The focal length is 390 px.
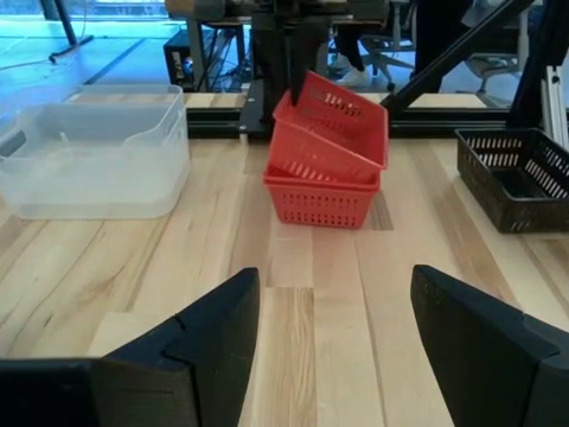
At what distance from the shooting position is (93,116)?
493 mm

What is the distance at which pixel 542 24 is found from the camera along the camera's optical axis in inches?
18.93

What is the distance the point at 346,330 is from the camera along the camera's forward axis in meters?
0.305

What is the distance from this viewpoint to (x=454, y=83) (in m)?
2.367

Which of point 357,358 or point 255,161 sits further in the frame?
point 255,161

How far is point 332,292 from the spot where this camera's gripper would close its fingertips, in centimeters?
23.4

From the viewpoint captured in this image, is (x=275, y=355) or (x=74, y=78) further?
(x=74, y=78)

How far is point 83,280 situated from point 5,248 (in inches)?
4.17

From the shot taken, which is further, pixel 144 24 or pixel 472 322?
pixel 144 24

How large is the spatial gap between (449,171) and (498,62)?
6.227 ft

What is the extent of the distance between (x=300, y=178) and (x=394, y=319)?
0.154 m

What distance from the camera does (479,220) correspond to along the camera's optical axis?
0.412 m

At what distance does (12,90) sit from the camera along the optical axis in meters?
2.903

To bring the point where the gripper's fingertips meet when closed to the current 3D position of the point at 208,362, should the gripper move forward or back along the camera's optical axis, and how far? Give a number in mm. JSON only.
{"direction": "back", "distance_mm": 44}

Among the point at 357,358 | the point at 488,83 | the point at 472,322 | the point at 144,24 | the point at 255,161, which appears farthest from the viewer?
the point at 144,24

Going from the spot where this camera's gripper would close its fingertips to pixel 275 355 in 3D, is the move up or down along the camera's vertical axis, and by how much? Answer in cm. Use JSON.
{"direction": "down", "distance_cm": 8.7}

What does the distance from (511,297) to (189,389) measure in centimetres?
34.6

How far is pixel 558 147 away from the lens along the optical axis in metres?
0.426

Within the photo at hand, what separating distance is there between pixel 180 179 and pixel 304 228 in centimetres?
16.2

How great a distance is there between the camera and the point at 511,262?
1.178ft

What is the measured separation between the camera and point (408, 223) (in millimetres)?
409

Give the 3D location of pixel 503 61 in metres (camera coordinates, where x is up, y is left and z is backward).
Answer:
(0.799, -1.148, -1.960)

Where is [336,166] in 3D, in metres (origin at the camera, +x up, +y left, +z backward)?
(0.044, -0.049, -0.358)

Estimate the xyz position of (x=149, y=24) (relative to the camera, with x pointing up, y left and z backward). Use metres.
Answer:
(2.035, 1.443, -4.190)

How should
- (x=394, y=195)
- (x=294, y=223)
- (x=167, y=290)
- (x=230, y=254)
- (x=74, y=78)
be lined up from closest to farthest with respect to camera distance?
1. (x=167, y=290)
2. (x=230, y=254)
3. (x=294, y=223)
4. (x=394, y=195)
5. (x=74, y=78)

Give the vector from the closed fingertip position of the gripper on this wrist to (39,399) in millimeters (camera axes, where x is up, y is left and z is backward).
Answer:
(2, 38, 71)

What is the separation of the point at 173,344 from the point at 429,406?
0.249 meters
